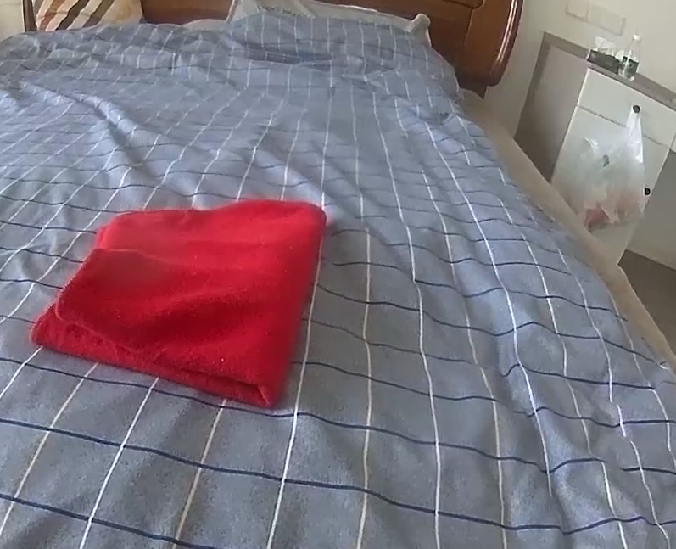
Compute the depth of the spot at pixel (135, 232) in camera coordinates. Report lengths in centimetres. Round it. 43 centimetres.
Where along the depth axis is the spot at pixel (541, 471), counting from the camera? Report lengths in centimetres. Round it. 33 centimetres.
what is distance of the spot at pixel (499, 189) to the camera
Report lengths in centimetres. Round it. 74 centimetres.
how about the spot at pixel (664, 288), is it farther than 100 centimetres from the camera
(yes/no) Yes.
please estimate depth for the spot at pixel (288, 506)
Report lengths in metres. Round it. 0.26 metres.
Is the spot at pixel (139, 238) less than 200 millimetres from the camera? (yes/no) No.
